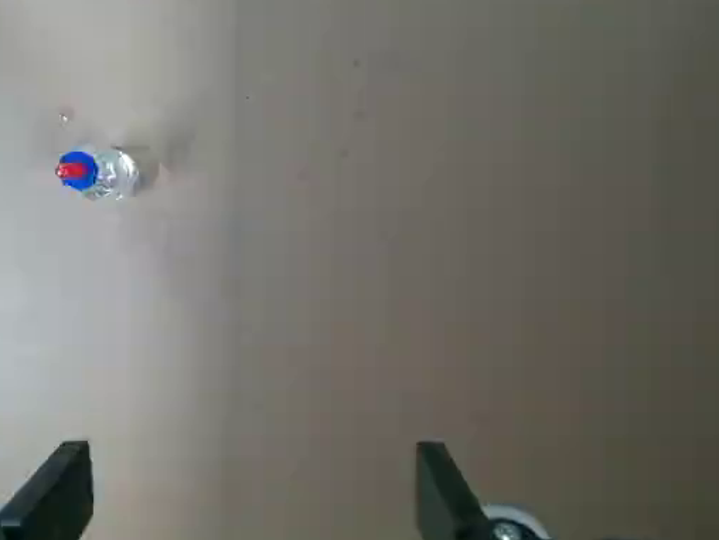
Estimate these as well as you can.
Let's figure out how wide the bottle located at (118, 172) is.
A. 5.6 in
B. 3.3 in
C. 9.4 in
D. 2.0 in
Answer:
D.
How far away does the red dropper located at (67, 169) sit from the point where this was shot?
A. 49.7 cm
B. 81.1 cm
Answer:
A.
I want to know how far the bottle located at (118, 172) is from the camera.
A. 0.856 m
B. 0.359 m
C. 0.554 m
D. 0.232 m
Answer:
C.
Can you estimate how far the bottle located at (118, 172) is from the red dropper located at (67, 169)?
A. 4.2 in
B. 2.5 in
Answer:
B.
